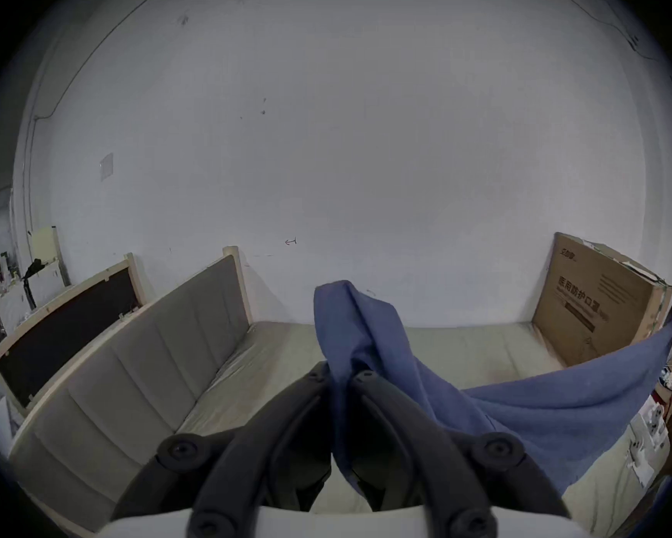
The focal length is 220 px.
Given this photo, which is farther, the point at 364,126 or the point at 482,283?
the point at 482,283

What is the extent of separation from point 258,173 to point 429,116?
69.2 centimetres

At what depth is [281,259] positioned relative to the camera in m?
0.91

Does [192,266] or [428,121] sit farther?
[192,266]

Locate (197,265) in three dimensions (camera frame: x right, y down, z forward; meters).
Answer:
(-0.711, -0.019, 0.979)

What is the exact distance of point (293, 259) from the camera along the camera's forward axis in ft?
2.97

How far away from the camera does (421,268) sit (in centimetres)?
85.2

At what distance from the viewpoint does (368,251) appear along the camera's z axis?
2.804ft

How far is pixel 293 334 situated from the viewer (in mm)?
927

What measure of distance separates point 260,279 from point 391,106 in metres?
0.90

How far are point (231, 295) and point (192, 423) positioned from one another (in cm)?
52.8

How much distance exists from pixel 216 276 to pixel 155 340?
355 millimetres

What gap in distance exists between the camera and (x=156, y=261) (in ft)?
3.31

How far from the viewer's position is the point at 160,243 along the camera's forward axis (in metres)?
0.96

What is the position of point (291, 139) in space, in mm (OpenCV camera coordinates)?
(-170, -490, 728)

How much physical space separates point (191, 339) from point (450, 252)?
3.295ft

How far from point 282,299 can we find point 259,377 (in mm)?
385

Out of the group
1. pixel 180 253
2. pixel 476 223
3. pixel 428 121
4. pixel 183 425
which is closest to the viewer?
pixel 183 425

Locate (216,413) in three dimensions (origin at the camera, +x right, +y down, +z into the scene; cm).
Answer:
(-37.6, 44.8, 52.2)

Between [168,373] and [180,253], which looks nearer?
[168,373]

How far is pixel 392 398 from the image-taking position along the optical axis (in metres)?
0.07

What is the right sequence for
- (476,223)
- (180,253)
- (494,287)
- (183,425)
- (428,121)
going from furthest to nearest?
(180,253) > (494,287) > (476,223) > (428,121) > (183,425)

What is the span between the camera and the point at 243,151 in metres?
0.76
